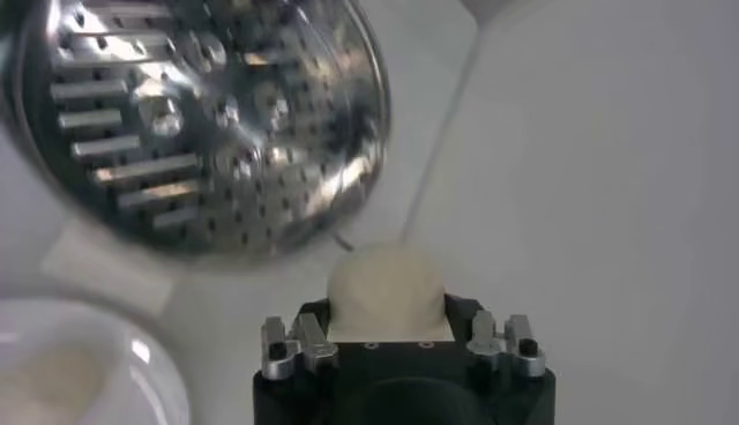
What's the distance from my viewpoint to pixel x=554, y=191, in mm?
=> About 463mm from the camera.
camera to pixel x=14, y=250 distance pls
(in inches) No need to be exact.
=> The camera is 15in from pixel x=14, y=250.
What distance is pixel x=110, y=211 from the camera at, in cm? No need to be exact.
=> Pixel x=110, y=211 sits about 31cm away.
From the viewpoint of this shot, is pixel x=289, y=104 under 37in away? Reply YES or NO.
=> YES.
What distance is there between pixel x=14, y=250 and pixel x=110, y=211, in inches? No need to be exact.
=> ~7in
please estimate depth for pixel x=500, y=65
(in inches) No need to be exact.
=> It's 28in away.
